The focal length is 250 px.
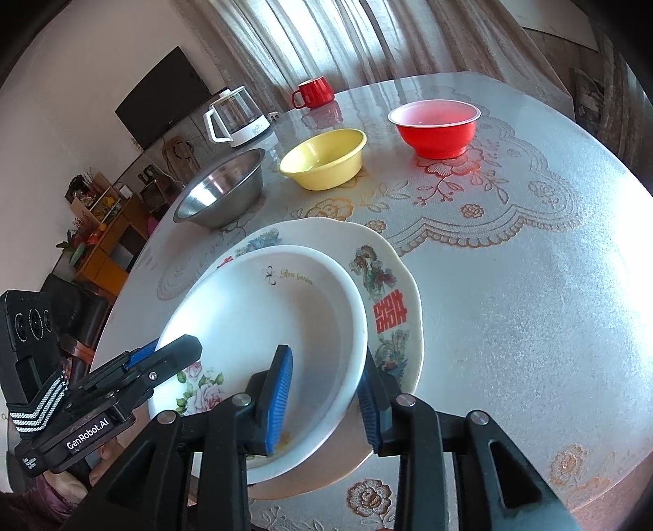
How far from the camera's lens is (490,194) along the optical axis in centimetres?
18.9

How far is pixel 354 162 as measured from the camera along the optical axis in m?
0.26

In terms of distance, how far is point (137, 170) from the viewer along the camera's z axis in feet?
6.45

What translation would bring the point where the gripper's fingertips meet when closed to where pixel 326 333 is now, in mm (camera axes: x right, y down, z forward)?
(2, -11, 3)

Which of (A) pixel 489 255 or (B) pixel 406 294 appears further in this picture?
(A) pixel 489 255

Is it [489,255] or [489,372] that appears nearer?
[489,372]

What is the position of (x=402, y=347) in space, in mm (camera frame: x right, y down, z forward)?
(40, 31, 118)

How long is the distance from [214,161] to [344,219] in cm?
63.3

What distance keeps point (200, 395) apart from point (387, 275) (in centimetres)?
14.1

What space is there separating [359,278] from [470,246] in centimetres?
9.8

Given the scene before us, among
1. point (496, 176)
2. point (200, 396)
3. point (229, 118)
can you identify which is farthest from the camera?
point (229, 118)

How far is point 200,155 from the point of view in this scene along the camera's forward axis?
1909 mm

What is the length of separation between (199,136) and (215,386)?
2.35m

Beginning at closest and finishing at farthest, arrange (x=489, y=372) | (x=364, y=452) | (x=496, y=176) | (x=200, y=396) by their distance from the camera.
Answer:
1. (x=364, y=452)
2. (x=489, y=372)
3. (x=200, y=396)
4. (x=496, y=176)

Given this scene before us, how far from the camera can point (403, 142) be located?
29.7cm

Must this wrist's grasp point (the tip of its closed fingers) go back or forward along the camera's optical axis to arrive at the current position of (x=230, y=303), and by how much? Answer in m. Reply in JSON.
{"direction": "forward", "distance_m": 0.042}

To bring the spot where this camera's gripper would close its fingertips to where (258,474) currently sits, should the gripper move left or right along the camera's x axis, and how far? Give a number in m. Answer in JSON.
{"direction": "left", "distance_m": 0.028}

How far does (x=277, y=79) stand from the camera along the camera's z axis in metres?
1.32

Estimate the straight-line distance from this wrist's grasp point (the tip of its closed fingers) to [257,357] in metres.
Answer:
0.04

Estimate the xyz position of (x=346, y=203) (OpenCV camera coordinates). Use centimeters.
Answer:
(2.7, -8.9, 25.9)

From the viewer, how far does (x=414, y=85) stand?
46.5 centimetres

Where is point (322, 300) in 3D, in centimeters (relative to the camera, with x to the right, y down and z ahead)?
(0.1, 0.8, 14.1)

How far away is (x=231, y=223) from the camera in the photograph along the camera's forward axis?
13.33 inches

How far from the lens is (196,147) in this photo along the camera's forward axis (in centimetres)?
183.7

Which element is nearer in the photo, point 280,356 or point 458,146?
point 280,356

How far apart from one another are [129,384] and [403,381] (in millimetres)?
143

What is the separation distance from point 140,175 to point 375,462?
305.7cm
